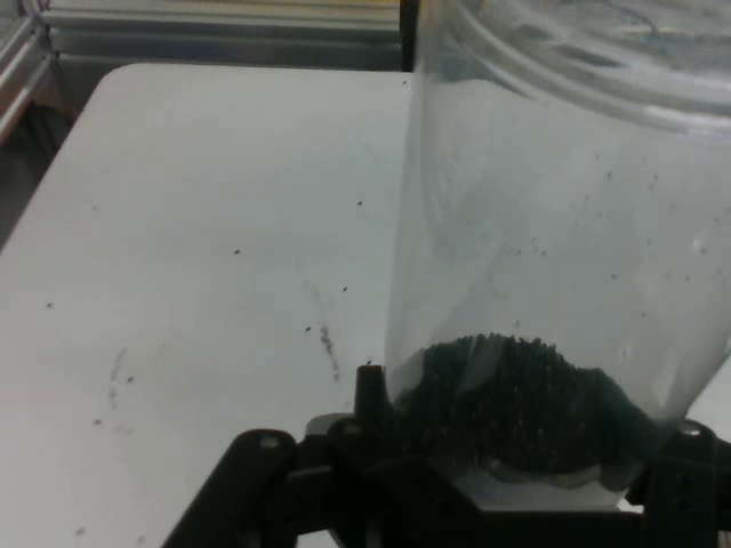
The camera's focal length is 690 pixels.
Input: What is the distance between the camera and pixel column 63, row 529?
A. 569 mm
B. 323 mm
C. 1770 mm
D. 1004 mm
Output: B
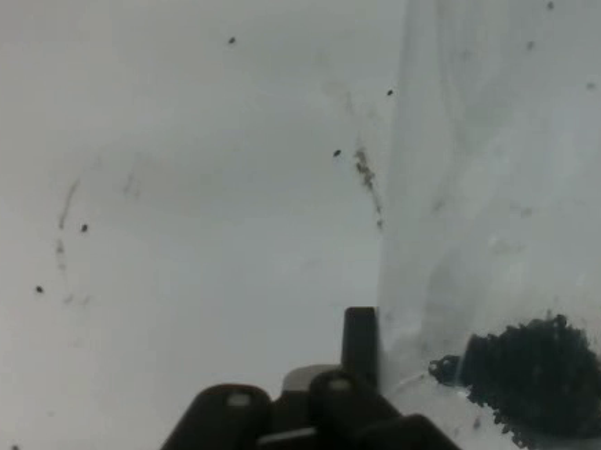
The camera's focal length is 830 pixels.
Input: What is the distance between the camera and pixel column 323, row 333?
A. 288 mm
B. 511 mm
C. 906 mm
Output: A
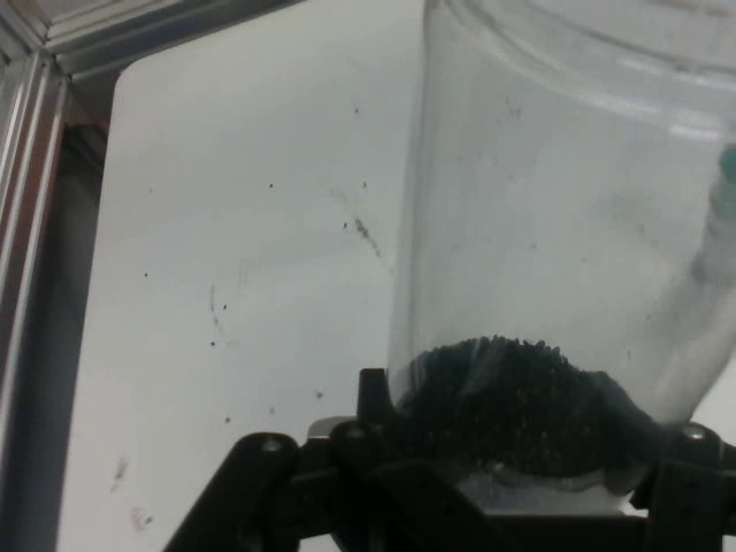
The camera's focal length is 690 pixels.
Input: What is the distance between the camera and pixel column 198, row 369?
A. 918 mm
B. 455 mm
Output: B
